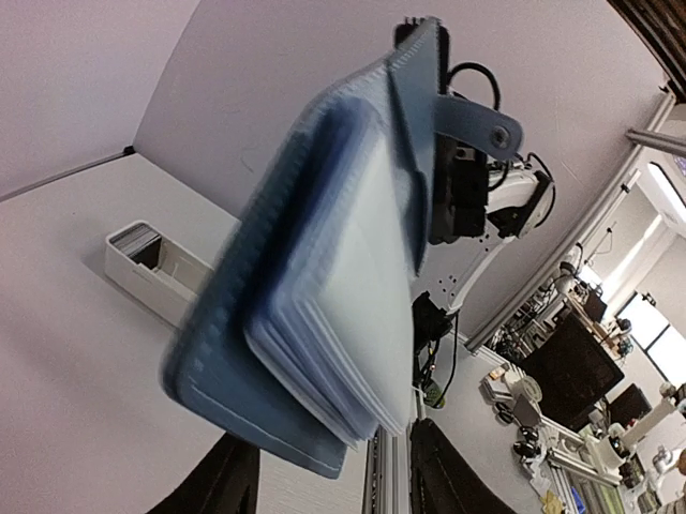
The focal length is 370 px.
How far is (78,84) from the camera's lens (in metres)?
0.496

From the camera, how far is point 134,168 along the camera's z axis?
73.5 centimetres

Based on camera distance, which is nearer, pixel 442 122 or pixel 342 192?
pixel 342 192

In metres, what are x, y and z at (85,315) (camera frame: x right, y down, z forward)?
(-0.323, 0.084, 0.397)

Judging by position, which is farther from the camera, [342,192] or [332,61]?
[332,61]

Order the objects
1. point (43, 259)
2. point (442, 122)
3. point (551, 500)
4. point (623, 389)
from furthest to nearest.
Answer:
point (623, 389) > point (551, 500) > point (43, 259) > point (442, 122)

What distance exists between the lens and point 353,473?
17.49 inches

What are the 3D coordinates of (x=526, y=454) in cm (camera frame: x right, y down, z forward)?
(43.0, 45.2, 64.8)

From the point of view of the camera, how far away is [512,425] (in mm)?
745

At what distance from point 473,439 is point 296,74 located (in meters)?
0.844

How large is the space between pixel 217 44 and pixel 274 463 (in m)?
0.818

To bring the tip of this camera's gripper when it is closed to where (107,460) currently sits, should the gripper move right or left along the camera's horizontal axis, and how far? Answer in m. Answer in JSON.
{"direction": "left", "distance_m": 0.229}

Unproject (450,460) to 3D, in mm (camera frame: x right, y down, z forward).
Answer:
(26, 47, 70)

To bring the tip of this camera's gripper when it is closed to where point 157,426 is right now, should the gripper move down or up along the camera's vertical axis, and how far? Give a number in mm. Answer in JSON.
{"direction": "down", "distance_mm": 146}

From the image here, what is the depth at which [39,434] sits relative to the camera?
250 mm

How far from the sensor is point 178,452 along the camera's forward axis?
13.36 inches

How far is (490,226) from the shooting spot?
0.564 meters

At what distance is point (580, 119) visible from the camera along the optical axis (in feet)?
2.215

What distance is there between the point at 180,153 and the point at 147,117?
0.447 ft

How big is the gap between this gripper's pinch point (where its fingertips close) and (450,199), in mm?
181

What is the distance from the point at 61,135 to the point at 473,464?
3.220 ft

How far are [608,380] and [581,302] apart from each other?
5.091 ft

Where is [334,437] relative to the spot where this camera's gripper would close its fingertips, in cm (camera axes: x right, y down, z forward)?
(0.1, 0.1, 0.4)

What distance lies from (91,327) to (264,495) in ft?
0.973

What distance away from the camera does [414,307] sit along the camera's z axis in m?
0.710

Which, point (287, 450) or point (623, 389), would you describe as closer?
point (287, 450)

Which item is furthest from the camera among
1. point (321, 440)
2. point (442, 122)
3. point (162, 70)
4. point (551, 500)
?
point (162, 70)
